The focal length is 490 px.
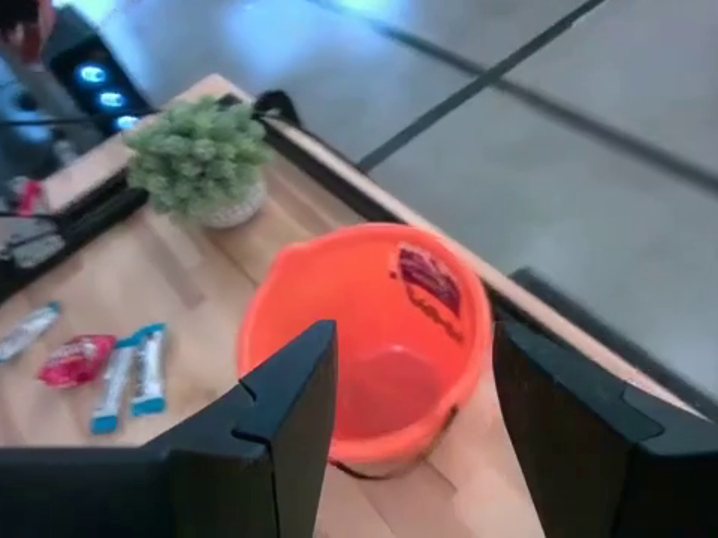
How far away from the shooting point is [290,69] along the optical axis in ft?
7.716

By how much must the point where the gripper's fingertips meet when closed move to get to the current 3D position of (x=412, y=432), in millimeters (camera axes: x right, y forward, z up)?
(14, 161, -73)

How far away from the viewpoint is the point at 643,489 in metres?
0.058

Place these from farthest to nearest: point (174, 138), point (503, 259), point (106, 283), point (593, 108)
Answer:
point (593, 108) → point (503, 259) → point (106, 283) → point (174, 138)

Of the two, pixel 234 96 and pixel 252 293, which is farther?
pixel 234 96

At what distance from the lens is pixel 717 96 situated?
162.5 cm

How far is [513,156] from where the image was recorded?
66.20 inches

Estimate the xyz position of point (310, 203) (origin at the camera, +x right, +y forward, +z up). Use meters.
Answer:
(-0.057, 0.582, 0.077)

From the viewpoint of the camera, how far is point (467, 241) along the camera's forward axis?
59.46 inches

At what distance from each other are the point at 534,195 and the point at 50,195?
133.0cm

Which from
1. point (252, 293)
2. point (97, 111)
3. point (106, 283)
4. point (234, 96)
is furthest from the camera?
point (97, 111)

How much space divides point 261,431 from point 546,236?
151.7cm

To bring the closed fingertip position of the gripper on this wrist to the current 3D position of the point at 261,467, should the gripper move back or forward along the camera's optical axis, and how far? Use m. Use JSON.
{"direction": "back", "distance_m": 0.055}

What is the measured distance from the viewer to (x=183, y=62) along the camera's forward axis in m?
2.645

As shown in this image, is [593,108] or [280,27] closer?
[593,108]

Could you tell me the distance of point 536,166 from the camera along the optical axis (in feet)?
5.346

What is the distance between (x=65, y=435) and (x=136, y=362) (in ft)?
0.300

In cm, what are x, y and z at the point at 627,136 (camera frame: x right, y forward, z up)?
(92.2, 161.6, 45.4)

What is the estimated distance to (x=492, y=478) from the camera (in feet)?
1.203

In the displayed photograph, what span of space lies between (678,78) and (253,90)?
70.05 inches

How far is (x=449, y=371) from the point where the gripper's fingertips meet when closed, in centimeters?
30.5

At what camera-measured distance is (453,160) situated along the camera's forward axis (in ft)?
5.683

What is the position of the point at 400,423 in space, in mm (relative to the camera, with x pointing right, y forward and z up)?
(34, 394, -125)

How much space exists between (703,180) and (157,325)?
5.297ft

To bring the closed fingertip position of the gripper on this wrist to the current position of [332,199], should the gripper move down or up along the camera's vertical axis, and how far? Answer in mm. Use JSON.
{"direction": "up", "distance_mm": 100}

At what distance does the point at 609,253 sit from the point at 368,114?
1.106 metres

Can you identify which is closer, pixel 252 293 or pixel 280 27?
pixel 252 293
